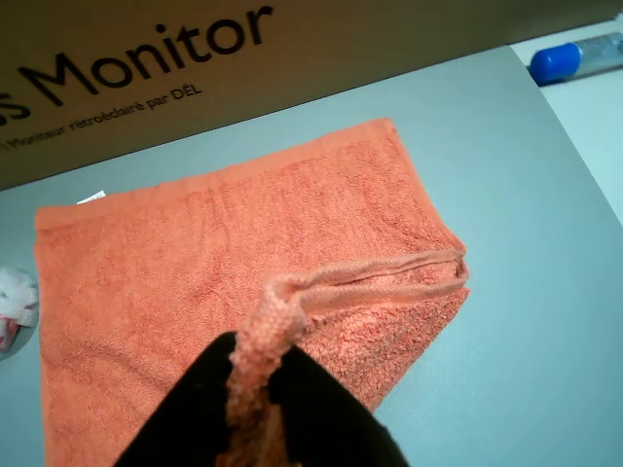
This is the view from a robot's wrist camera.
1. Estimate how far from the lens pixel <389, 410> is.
24cm
